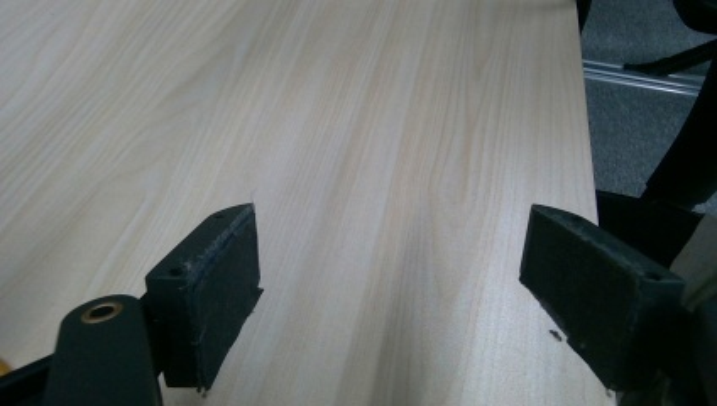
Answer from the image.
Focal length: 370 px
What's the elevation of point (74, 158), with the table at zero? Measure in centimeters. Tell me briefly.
Its height is 0.0 cm.
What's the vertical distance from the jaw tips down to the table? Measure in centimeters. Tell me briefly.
The tips are 6.2 cm up.
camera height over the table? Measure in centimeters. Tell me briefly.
The camera is at 16.3 cm.
